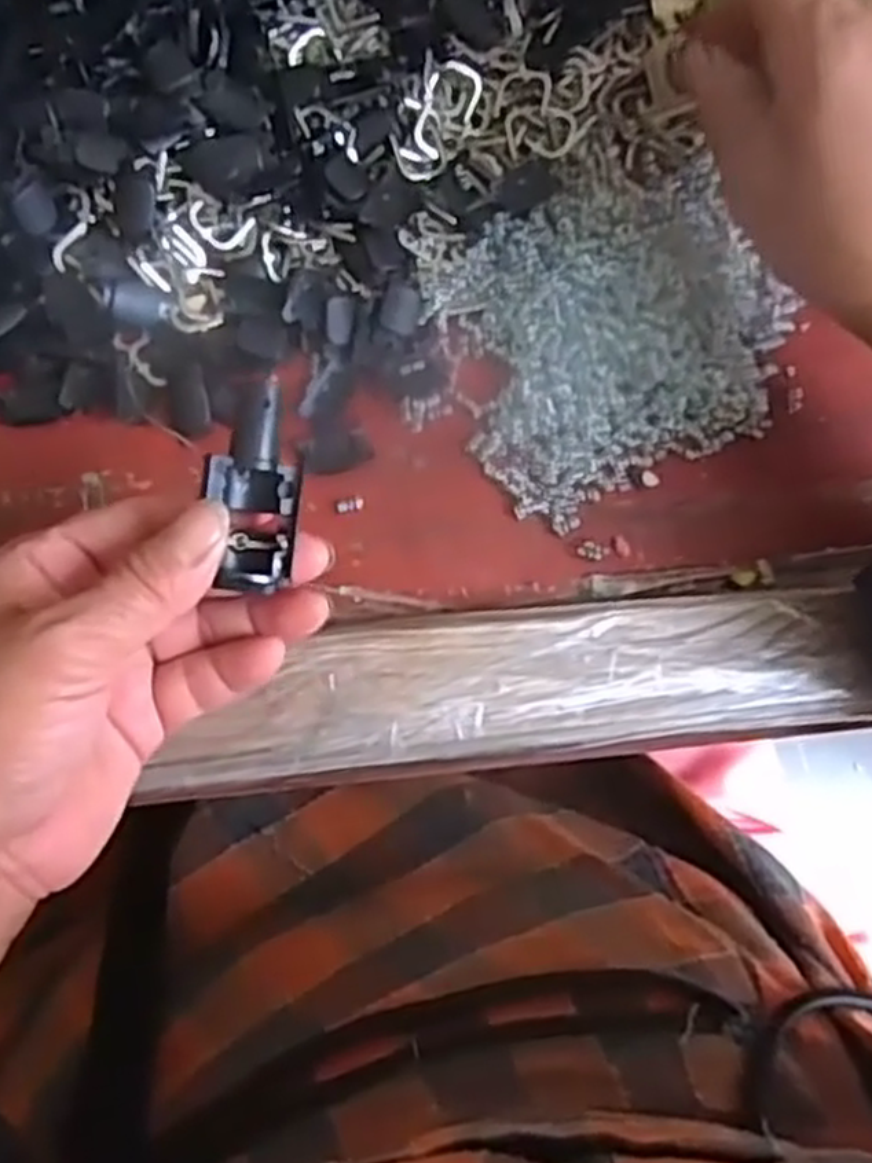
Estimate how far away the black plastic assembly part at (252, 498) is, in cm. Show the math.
Opposite edges: (258, 379), (257, 594)
Actual size ≈ 5.5 cm
Size in pixels = √((258 − 257)² + (594 − 379)²) = 215 px
Focal length ≈ 1050 px
Depth = focal length × actual size / size in pixels = 1050 × 5.5 / 215 = 26.9 cm
